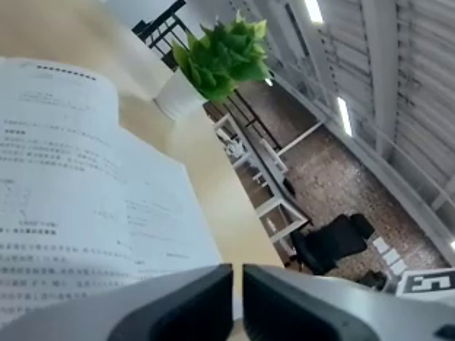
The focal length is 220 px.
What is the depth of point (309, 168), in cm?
441.8
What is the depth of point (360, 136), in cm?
413.5
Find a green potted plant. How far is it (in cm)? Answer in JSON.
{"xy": [220, 60], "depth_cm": 45.3}
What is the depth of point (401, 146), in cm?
357.0
